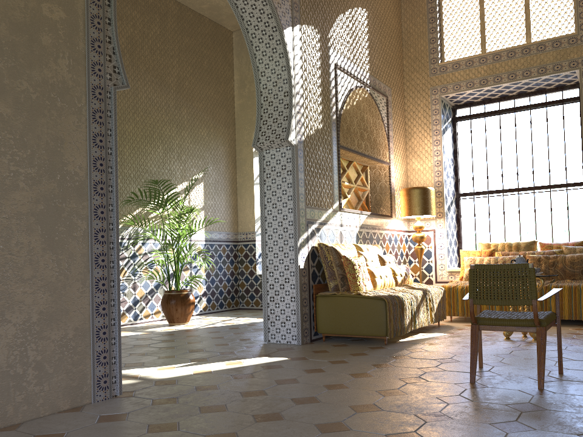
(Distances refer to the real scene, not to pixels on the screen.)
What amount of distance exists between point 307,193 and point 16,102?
4.85 meters

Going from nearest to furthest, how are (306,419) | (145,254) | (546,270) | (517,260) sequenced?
(306,419), (517,260), (546,270), (145,254)

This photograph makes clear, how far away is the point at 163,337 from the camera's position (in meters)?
9.60

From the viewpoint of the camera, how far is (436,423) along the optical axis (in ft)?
13.3

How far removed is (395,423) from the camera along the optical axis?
4112 millimetres

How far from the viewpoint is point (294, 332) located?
27.1 feet

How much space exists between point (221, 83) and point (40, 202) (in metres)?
11.0

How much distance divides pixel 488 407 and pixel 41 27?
16.9 ft

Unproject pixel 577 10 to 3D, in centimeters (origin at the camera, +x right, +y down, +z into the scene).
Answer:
(574, -417, 1095)

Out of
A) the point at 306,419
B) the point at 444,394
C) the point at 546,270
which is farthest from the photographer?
the point at 546,270

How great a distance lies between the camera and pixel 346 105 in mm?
10124

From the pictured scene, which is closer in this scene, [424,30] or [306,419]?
[306,419]

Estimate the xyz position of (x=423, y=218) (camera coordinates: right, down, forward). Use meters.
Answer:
(3.05, 0.00, 12.41)

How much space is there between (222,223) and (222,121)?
9.35 feet

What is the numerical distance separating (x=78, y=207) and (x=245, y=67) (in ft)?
36.7

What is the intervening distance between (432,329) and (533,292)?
4.64 meters

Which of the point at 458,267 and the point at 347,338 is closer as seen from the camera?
the point at 347,338

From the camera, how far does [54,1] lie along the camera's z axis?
5080mm

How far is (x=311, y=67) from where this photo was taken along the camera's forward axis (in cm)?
910

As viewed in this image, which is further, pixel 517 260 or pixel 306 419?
pixel 517 260

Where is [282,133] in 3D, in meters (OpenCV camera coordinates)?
(-0.14, -1.32, 8.43)

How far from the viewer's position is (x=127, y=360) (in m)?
7.36

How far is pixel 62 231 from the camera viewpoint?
494cm
